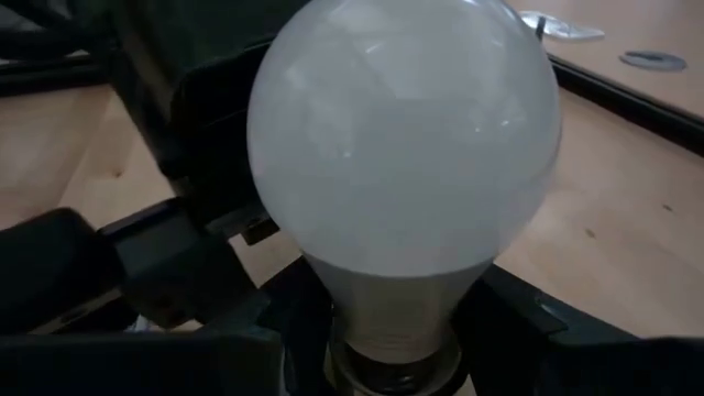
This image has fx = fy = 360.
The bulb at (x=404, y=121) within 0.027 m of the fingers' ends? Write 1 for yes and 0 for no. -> 0
